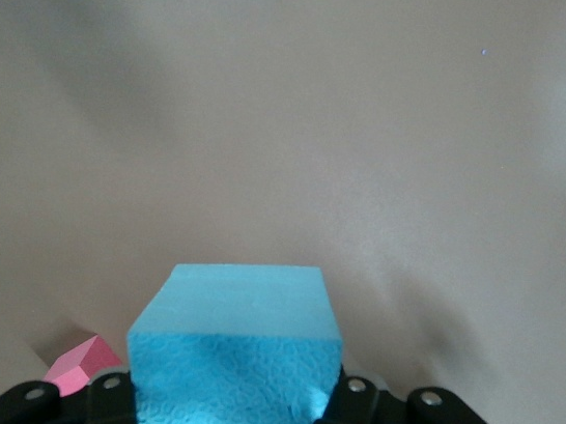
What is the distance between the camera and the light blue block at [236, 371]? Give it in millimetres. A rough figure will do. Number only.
106

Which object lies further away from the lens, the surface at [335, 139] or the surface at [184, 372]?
surface at [335, 139]

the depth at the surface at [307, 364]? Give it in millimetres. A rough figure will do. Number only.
106

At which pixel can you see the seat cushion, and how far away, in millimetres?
not in view

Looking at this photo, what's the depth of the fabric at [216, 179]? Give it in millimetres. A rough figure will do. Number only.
can't see any fabric

